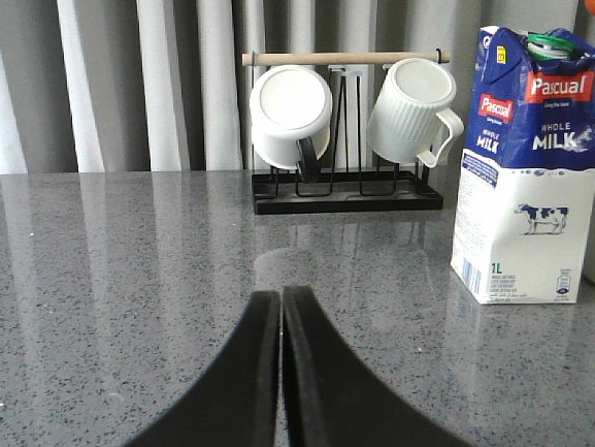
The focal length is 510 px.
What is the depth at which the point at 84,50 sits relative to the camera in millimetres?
687

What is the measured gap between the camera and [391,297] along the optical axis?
1.322 feet

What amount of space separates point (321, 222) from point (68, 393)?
12.55 inches

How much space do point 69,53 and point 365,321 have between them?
0.573 metres

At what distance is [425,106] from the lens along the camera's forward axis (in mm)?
520

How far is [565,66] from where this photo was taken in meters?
0.332

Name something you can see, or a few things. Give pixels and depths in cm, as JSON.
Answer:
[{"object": "milk", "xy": [526, 166], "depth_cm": 34.7}]

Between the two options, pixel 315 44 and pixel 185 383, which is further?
pixel 315 44

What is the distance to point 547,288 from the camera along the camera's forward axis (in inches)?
15.26

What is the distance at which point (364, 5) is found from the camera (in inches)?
27.28

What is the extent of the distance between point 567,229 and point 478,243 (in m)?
0.060

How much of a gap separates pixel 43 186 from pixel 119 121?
0.465ft

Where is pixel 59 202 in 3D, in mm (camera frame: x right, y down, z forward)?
(-293, -26, 624)

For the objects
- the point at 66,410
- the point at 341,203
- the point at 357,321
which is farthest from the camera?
the point at 341,203

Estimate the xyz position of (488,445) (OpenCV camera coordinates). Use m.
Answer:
(0.096, 0.111, 0.266)

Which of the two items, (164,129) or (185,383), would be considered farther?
(164,129)

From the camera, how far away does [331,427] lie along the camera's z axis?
0.064 meters

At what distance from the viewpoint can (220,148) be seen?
0.755 metres
